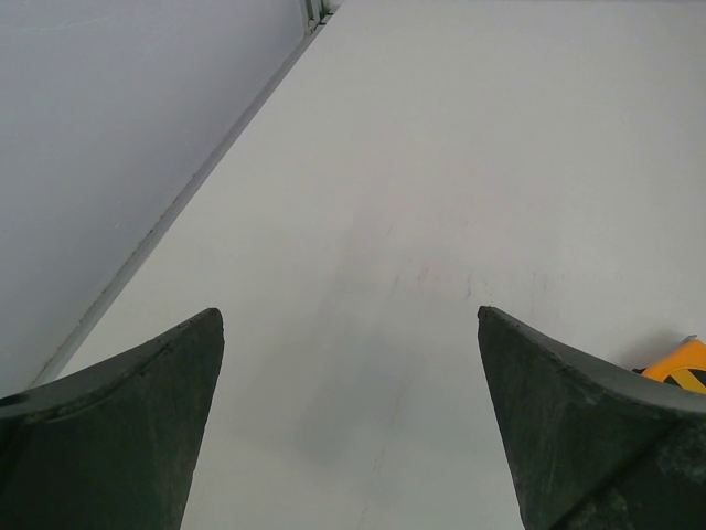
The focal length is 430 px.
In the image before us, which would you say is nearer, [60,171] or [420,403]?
[420,403]

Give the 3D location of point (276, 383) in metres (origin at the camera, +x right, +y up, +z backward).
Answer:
(-0.049, -0.072, -0.261)

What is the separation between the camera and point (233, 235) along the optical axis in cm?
34.1

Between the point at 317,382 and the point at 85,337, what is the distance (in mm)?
187

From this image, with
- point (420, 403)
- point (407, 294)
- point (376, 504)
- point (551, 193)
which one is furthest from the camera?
point (551, 193)

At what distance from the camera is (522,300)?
0.272 m

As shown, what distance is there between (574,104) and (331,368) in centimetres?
32.0

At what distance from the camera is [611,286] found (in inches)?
10.59

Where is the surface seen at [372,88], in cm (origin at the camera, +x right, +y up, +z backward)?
(1.7, 18.2, -44.1)

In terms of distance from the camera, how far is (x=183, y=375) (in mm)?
114

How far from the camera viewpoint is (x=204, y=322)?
0.131m

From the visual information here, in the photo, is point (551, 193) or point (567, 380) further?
point (551, 193)

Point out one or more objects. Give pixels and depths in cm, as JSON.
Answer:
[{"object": "tape measure", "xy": [678, 364], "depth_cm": 21.6}]

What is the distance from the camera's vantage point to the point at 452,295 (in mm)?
281

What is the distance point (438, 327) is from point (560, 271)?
0.091 m

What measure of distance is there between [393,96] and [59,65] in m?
0.281

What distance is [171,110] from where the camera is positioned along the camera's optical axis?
1.362 feet

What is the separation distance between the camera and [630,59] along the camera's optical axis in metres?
0.414
